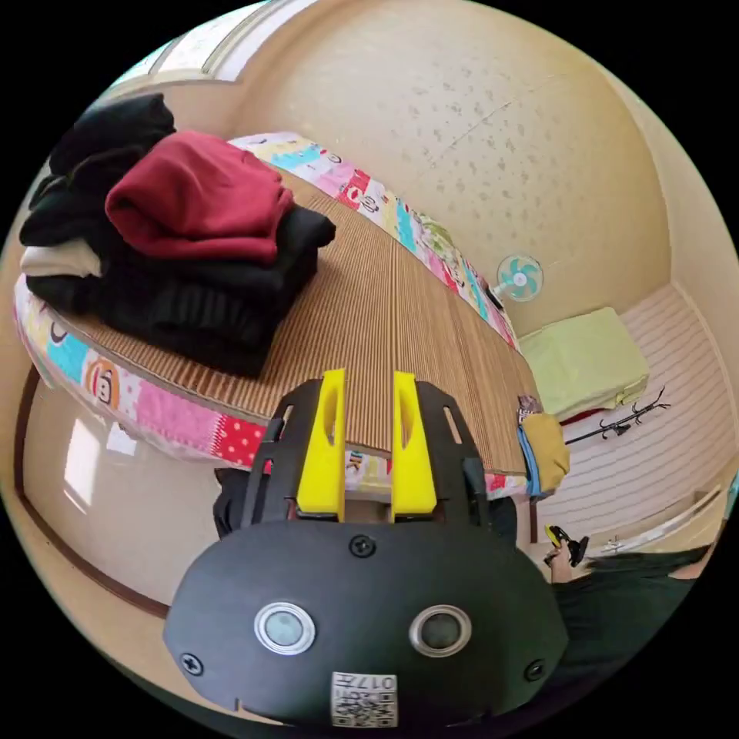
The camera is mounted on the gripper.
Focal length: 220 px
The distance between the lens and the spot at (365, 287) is 61.0 centimeters.
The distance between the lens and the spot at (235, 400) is 29.1 centimeters.
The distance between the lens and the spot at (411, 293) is 78.8 centimeters.
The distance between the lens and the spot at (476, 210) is 137.8 centimeters.
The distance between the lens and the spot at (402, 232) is 104.3 centimeters.
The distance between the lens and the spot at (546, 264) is 160.7 centimeters.
